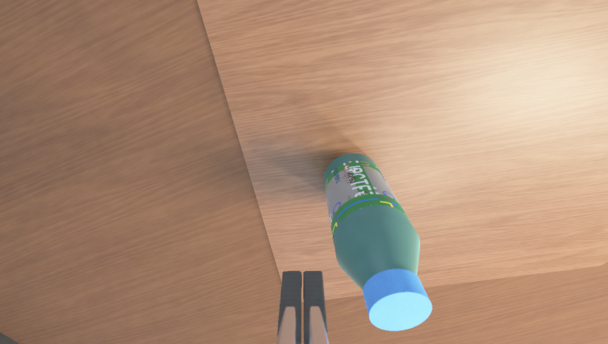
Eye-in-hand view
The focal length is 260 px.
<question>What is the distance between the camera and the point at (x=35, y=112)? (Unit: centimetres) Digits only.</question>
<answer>20.2</answer>
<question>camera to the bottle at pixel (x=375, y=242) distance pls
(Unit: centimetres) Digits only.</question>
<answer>13.8</answer>
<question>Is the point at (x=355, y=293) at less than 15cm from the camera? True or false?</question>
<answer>False</answer>
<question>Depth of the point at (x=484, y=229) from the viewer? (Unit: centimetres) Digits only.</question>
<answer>26.9</answer>
